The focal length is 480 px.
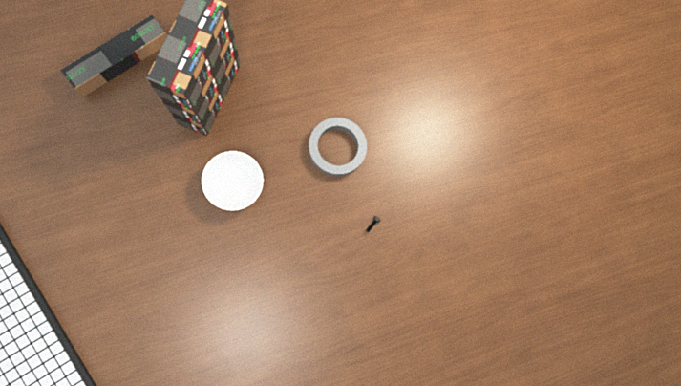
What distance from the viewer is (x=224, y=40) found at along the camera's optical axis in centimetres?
77.8

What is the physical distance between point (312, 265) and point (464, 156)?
363 mm

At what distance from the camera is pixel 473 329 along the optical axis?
0.888 m

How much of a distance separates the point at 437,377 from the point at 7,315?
2.418ft

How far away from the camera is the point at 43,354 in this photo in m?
0.787

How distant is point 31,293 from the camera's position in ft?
2.635

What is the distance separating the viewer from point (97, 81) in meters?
0.871

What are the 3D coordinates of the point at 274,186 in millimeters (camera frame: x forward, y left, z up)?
(893, 121, 11)

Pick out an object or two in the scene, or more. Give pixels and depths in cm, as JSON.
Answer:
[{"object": "box", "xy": [116, 56], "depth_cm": 86.2}, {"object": "keyboard", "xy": [9, 324], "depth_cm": 79.0}]

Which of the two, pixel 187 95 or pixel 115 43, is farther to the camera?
pixel 115 43

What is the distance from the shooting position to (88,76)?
0.850 meters

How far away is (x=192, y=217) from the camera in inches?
34.17

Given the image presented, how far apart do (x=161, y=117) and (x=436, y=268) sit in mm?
579

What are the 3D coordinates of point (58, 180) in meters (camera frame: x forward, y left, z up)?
(0.854, 0.494, 0.022)

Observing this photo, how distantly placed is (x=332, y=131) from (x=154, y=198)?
34.7 centimetres

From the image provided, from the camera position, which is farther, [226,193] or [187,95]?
[226,193]

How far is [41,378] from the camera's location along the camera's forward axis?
784 mm
